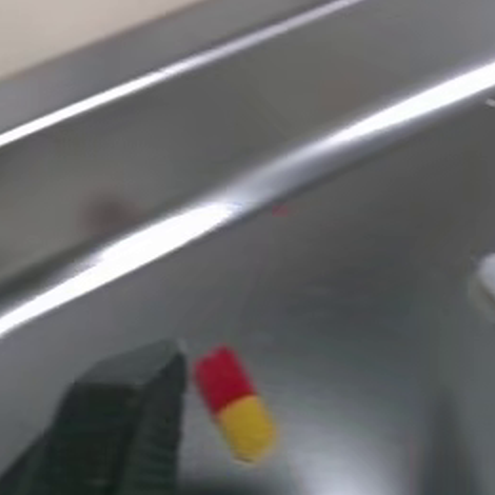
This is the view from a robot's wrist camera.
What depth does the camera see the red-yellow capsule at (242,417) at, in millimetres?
120
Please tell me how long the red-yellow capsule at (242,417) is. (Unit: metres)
0.019
